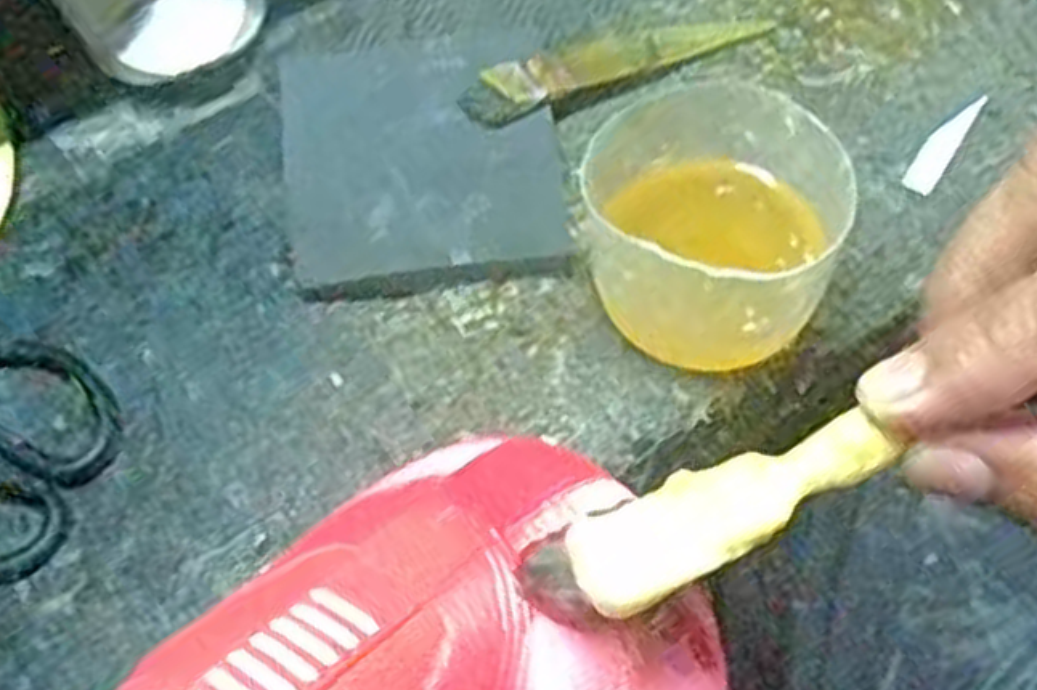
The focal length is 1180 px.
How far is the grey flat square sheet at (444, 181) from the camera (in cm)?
51.3
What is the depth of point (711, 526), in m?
0.178
